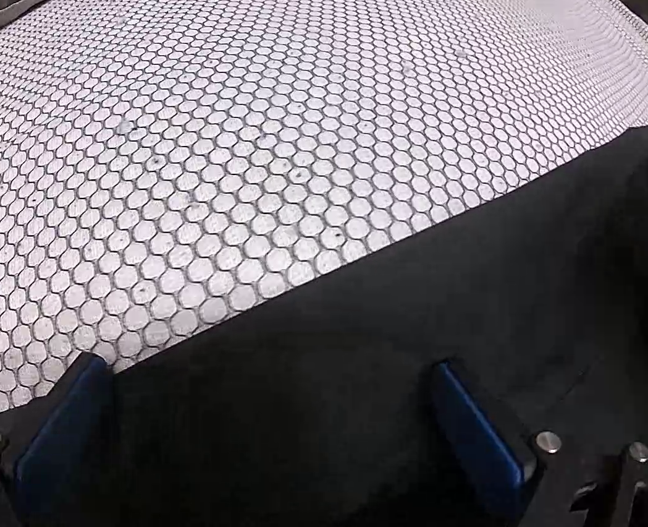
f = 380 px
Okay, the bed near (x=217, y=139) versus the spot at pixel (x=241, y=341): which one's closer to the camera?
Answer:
The spot at pixel (x=241, y=341)
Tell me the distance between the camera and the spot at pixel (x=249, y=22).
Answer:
9.4 in
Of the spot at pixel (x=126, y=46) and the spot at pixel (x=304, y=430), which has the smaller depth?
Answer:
The spot at pixel (x=304, y=430)
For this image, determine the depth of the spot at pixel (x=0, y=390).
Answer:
4.0 in
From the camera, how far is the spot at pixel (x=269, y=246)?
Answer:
5.9 in
